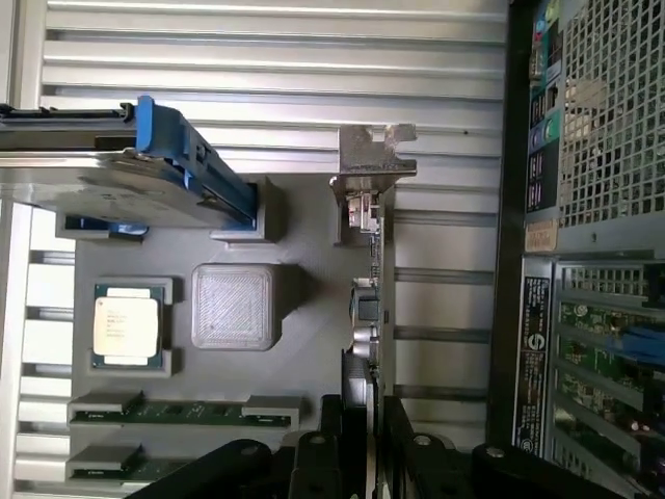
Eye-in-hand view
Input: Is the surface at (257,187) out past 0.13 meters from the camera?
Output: yes
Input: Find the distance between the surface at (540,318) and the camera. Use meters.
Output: Maybe 0.241 meters.
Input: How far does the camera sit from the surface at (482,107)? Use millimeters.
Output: The camera is 268 millimeters from the surface at (482,107).
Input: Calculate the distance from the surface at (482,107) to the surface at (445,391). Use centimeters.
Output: Straight line: 18.8 centimeters.
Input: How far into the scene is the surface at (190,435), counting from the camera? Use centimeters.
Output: 25.9 centimeters.
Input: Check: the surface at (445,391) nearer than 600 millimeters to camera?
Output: yes
